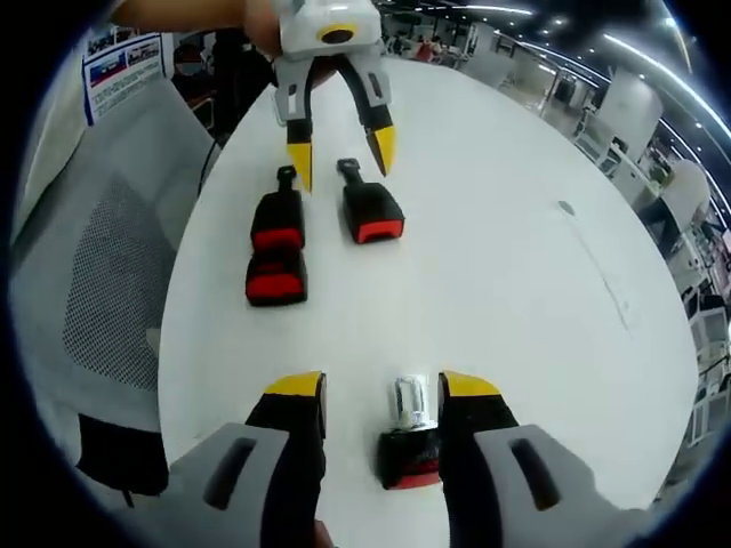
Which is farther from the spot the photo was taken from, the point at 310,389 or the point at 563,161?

The point at 563,161

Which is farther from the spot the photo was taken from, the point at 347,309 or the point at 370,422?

The point at 347,309

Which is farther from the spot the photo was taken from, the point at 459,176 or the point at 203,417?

The point at 459,176

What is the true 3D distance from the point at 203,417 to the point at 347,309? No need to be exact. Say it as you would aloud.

Fifteen centimetres

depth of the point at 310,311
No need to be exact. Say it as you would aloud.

Twenty centimetres

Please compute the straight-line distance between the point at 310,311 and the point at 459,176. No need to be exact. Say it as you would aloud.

Thirty centimetres

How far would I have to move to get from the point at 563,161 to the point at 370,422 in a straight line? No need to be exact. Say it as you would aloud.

Seventy-eight centimetres

